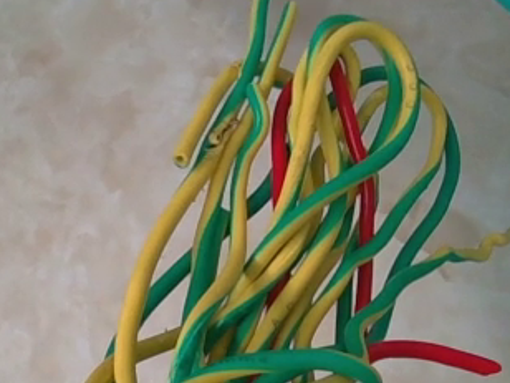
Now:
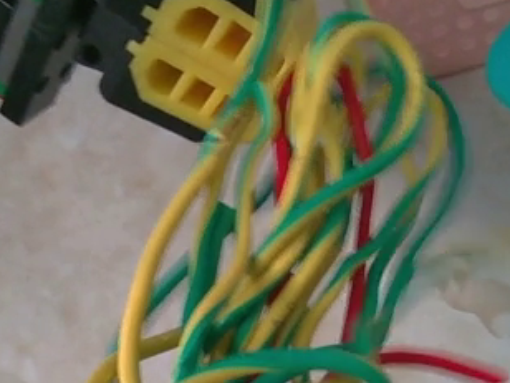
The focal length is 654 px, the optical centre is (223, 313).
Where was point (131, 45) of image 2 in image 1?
out of view
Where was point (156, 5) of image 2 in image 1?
out of view
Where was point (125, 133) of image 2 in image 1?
out of view
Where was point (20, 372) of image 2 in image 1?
out of view
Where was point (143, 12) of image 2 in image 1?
out of view
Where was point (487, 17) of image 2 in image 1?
out of view
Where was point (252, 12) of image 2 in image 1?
out of view
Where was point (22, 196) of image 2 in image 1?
out of view
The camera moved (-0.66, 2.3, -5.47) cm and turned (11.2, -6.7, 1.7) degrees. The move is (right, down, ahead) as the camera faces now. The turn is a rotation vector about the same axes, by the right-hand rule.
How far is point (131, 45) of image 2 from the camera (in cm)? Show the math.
In image 1: out of view, so can't triangulate
Depth ~ 18.6 cm
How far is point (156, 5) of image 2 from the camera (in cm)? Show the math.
In image 1: out of view, so can't triangulate
Depth ~ 17.7 cm
